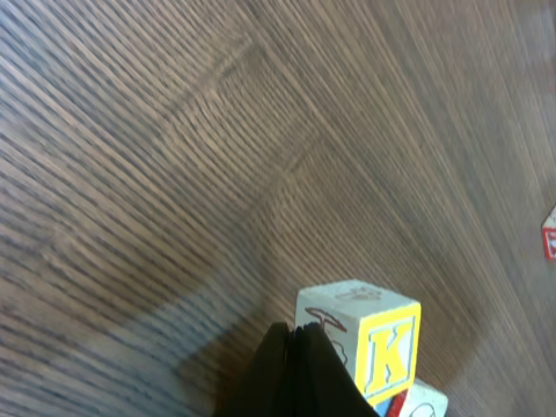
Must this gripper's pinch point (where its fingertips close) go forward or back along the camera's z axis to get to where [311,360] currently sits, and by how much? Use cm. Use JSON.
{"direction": "back", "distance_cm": 2.4}

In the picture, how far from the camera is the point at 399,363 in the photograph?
0.387 feet

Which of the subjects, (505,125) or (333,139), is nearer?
(333,139)

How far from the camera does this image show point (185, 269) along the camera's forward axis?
0.11 m

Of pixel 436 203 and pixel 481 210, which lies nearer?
pixel 436 203

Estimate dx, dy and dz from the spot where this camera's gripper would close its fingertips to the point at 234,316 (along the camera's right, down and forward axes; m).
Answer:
(-0.018, 0.000, 0.023)

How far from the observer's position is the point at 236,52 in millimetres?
109

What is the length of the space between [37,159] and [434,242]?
158 mm

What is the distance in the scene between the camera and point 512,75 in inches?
7.92

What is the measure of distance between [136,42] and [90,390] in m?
0.09

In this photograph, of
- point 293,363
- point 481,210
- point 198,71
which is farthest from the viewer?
point 481,210

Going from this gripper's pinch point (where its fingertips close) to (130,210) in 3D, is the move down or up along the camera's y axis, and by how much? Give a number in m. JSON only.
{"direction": "up", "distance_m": 0.034}

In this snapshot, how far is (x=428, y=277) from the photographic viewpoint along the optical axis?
175mm

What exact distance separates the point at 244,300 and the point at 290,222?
2.9 cm

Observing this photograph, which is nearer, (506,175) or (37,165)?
(37,165)

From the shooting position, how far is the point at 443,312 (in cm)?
18.5

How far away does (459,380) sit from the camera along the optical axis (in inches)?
7.97

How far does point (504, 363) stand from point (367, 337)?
0.610ft

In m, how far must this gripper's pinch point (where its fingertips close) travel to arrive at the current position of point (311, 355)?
0.02

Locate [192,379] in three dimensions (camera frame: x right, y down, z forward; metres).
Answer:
(-0.025, 0.051, 0.112)

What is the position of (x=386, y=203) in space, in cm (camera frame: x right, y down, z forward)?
(4.5, -0.2, 15.2)

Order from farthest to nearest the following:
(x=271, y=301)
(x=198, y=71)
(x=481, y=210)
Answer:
1. (x=481, y=210)
2. (x=271, y=301)
3. (x=198, y=71)

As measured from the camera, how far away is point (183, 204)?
0.10 meters

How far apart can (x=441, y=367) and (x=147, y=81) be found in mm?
190

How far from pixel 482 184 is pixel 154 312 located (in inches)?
6.85

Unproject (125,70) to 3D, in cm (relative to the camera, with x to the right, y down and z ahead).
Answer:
(-3.7, -3.4, 9.4)

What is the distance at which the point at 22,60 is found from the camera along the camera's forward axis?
3.25 inches
